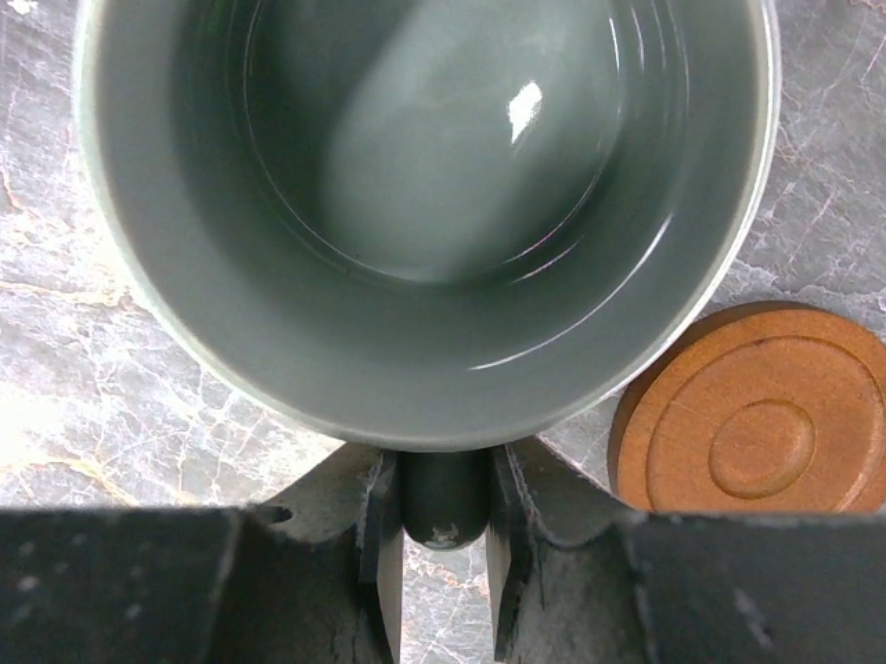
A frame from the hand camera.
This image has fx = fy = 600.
How far is the grey-blue cup at column 427, row 187 from the end of the gripper fingers (cm)?

roughly 5.2 centimetres

